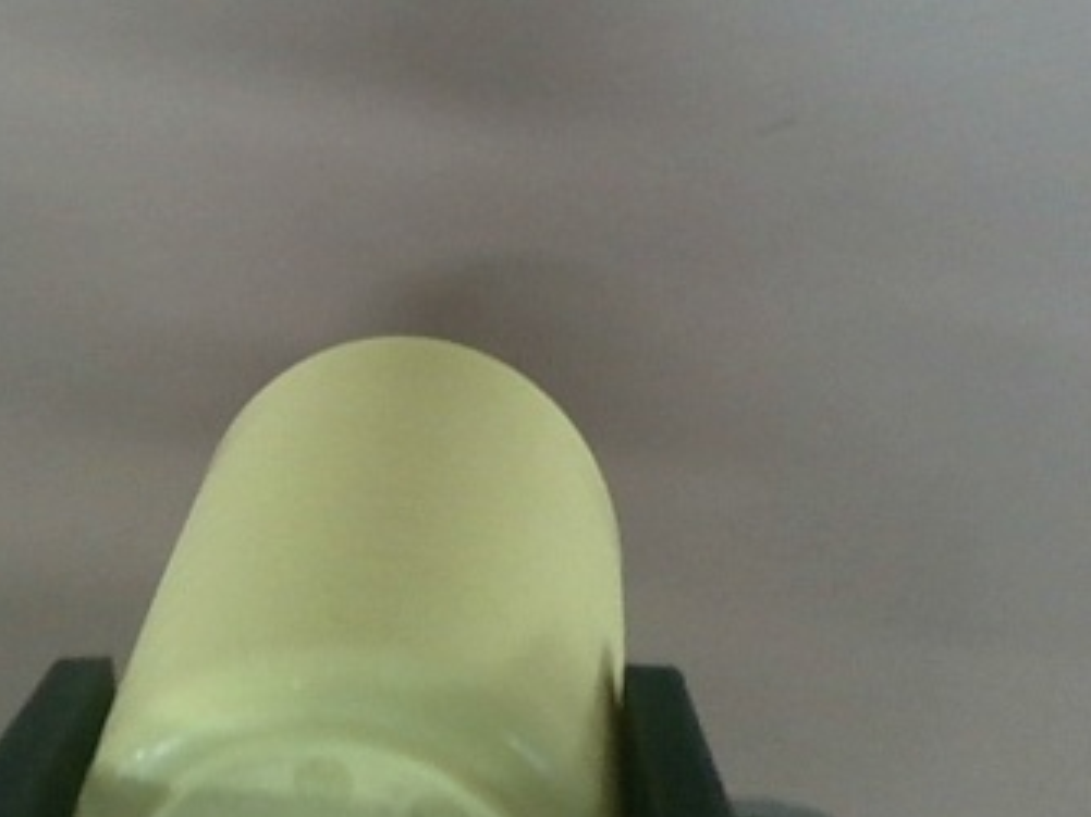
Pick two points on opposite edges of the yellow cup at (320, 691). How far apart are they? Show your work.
True span ≈ 5.3 cm
Edges: (122, 691), (615, 691)
Apparent span = 615 - 122 = 493 px
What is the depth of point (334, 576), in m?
0.14
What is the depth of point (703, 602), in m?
0.32
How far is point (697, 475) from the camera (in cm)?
31.1
